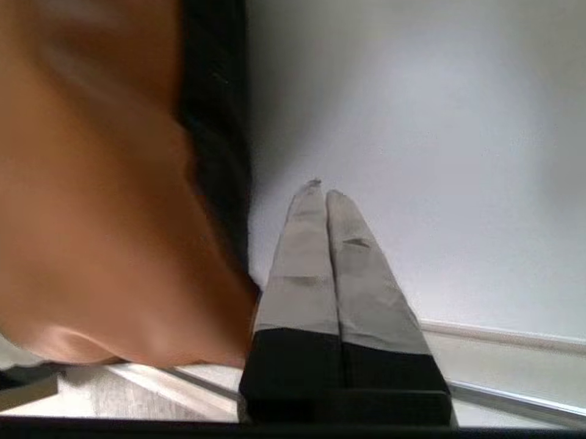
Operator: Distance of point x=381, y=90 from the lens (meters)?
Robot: 0.174 meters
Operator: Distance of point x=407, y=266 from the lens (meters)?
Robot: 0.175 meters
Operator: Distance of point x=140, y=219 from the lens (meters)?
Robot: 0.136 meters
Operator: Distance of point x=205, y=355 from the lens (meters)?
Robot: 0.133 meters
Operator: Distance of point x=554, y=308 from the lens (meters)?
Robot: 0.141 meters
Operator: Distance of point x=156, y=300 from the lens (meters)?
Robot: 0.135 meters
